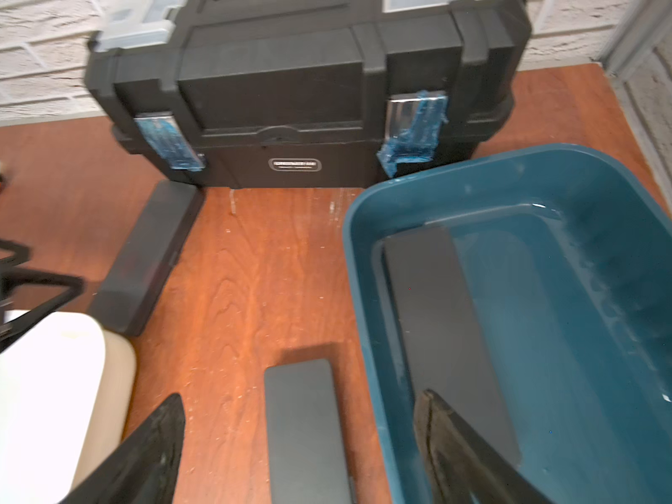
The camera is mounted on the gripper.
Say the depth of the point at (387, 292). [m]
0.308 m

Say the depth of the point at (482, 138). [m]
0.280 m

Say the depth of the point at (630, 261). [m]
0.287 m

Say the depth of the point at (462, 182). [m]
0.303 m

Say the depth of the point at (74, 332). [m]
0.275 m

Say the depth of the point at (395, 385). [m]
0.268 m

